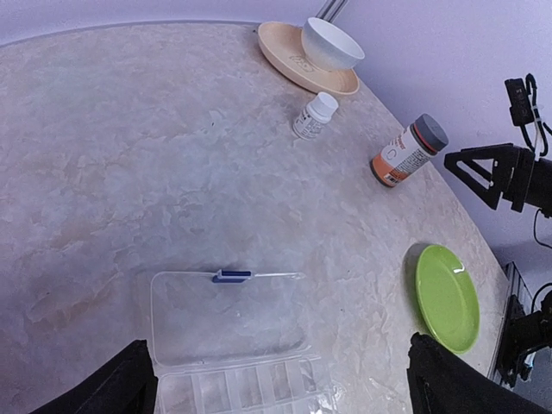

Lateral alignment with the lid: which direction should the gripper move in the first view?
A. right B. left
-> A
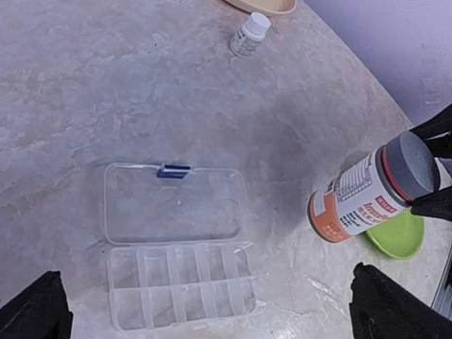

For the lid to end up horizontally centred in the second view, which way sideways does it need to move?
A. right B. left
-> A
